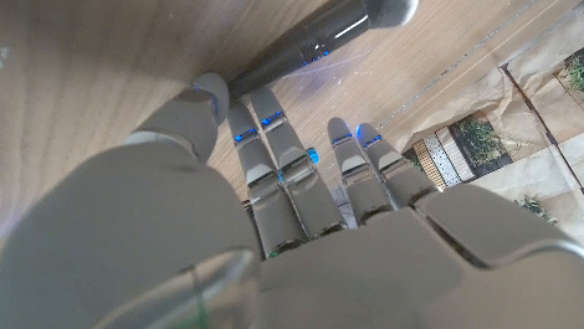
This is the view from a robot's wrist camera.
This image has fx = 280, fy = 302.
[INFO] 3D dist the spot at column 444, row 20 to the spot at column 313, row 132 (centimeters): 15.0
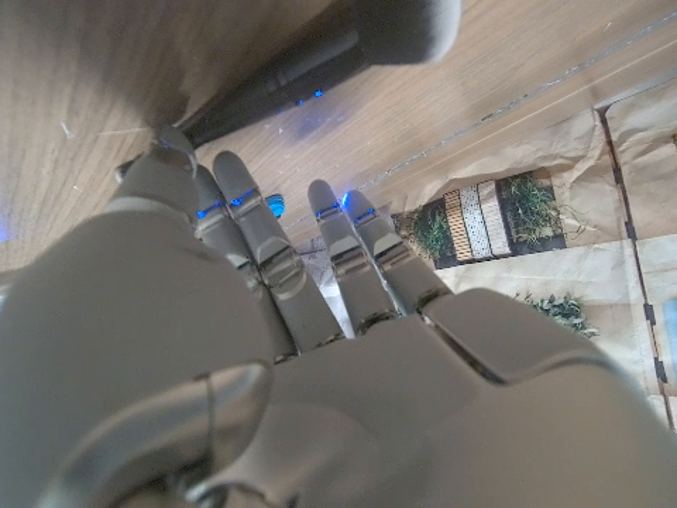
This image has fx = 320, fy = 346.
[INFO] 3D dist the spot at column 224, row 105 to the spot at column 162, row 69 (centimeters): 2.4
